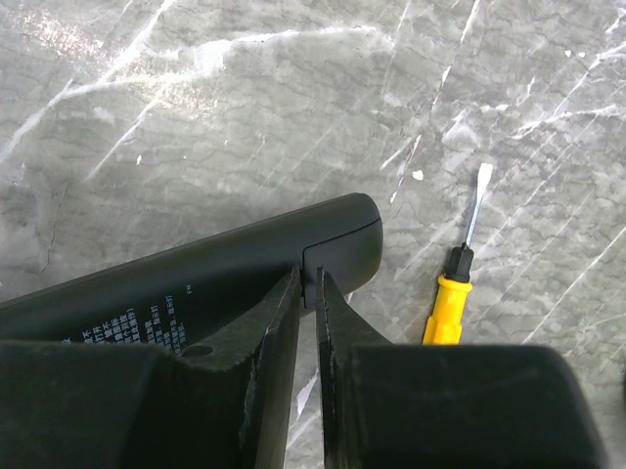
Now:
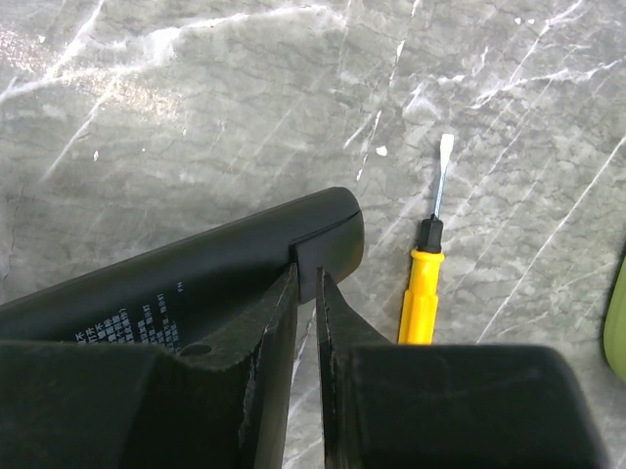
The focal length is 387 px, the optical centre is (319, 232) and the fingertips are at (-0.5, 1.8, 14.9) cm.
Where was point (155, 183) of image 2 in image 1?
[192, 190]
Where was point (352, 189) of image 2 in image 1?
[384, 208]
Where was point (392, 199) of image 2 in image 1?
[424, 224]
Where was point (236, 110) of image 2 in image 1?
[278, 125]
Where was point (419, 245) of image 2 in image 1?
[447, 273]
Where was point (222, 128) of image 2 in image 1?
[263, 141]
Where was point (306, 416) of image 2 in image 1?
[317, 434]
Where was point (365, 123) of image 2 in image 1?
[404, 146]
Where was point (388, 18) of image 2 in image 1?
[437, 43]
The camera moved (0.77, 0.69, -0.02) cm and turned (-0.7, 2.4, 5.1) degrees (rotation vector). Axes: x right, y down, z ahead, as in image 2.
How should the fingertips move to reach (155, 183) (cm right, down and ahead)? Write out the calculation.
In image 1: (192, 190)
Lens distortion: small, but the shift is too small to rely on once the turn is undone
Depth ≈ 18.1 cm
Right of the camera = (x - centre x) * depth / focal length = (155 - 319) * 18.1 / 387 = -7.7 cm
Down from the camera = (y - centre y) * depth / focal length = (183 - 232) * 18.1 / 387 = -2.3 cm
From the fingertips = (right, down, depth) - fingertips = (-7.7, -2.3, 18.1) - (-0.5, 1.8, 14.9) = (-7.2, -4.1, 3.2) cm
Between the fingers? no
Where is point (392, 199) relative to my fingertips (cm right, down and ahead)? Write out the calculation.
In image 1: (424, 224)
Lens distortion: small
With the camera's turn undone = (424, 224) rotated by (0.7, -2.4, -5.1) degrees = (406, 211)
Disparity in x = 406 - 392 = 14 px
Pixels from centre = 406 - 319 = 87 px
Depth = (focal length * move right - pixels from centre * move ahead) / disparity = (387 * 0.77 - 87 * (-0.02)) / 14 = (297.99 - (-1.74)) / 14 = 299.73 / 14 = 21.4 cm
Right of the camera = (x - centre x) * depth / focal length = (392 - 319) * 21.4 / 387 = 4.0 cm
Down from the camera = (y - centre y) * depth / focal length = (199 - 232) * 21.4 / 387 = -1.8 cm
From the fingertips = (right, down, depth) - fingertips = (4.0, -1.8, 21.4) - (-0.5, 1.8, 14.9) = (4.5, -3.6, 6.5) cm
Between the fingers? no
